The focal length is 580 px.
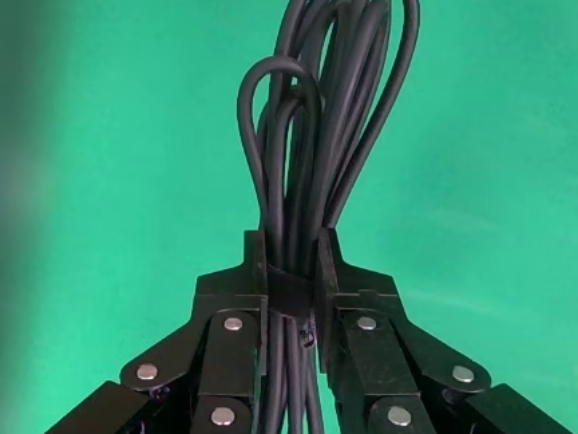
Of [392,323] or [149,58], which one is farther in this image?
[149,58]

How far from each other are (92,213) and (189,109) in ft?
0.266

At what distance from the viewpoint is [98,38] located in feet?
0.942

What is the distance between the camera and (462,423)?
10.1cm

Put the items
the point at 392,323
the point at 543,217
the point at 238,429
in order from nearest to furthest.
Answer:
the point at 238,429 < the point at 392,323 < the point at 543,217

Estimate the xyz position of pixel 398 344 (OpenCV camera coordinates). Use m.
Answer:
(0.021, 0.025, 0.113)

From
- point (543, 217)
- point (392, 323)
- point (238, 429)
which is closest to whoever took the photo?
point (238, 429)

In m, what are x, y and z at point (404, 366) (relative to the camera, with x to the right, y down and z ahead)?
(0.021, 0.027, 0.106)

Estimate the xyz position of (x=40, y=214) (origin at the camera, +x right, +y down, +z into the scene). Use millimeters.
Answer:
(-139, -1, 319)

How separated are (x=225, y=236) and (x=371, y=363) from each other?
18.5cm

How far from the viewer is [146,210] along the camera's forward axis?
0.296m

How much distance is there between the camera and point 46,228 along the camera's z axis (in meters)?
0.319

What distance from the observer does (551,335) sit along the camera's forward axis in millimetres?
262

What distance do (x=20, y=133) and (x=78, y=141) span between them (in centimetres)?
3.9

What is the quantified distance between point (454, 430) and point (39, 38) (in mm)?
284

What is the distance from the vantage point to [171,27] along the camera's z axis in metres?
0.274

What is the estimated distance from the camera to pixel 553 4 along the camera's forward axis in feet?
0.787

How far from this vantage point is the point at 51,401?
0.344m

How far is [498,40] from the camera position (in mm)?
247

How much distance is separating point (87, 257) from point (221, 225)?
85mm

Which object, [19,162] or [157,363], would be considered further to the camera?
[19,162]

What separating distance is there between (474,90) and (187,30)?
5.16 inches

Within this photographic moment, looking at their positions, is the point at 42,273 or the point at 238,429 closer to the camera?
the point at 238,429
